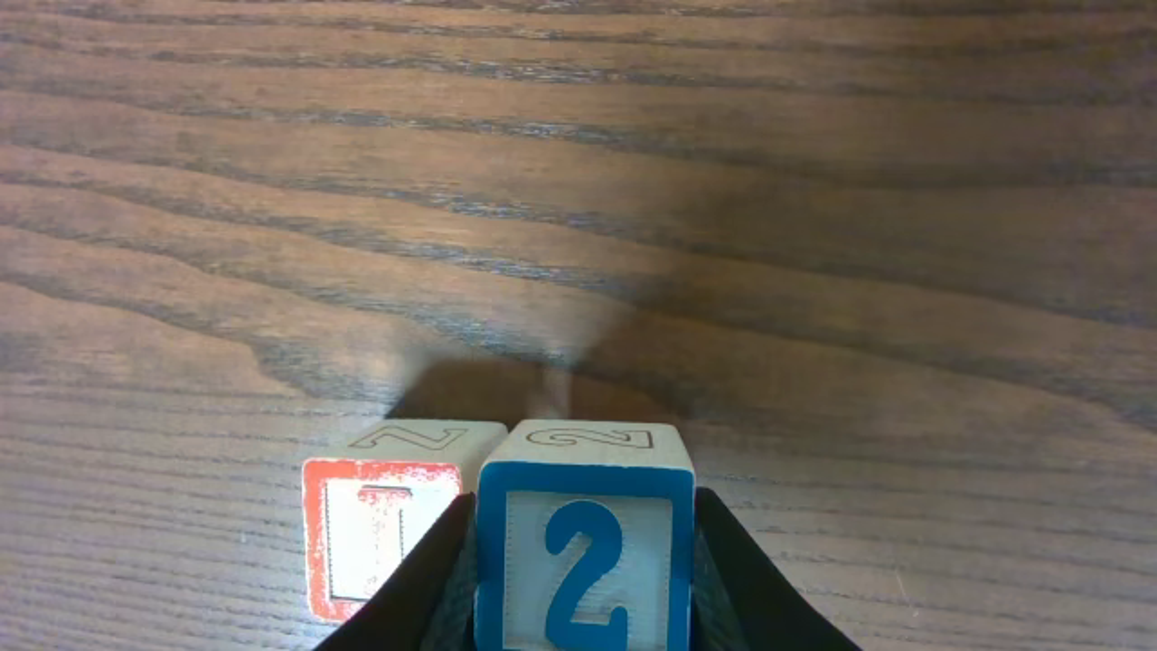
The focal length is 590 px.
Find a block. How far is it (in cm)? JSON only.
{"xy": [588, 481], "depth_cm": 7.8}
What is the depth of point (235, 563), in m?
0.14
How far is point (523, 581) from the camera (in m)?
0.08
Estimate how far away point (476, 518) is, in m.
0.08
